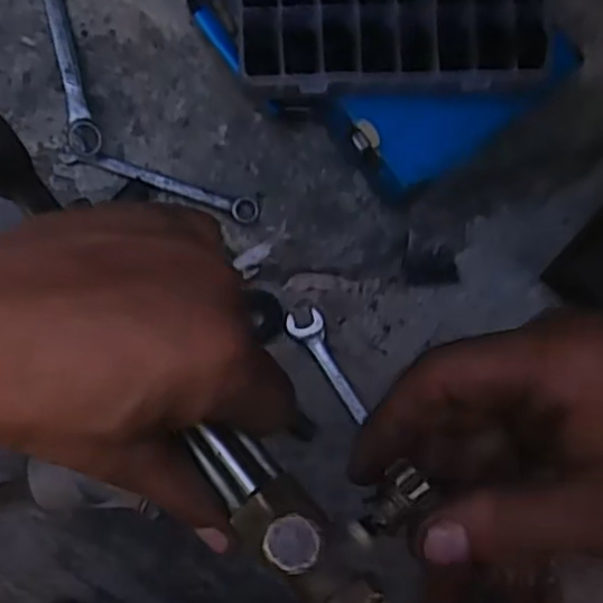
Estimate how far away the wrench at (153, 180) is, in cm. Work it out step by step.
Edges: (66, 158), (260, 215)
Actual span parallel to the image plane: about 15.6 cm
Span in pixels = sqrt((260 - 66)^2 + (215 - 158)^2) = 202 px
Focal length: about 750 px
Depth = focal length * actual span / span in pixels = 750 * 15.6 / 202 = 57.9 cm
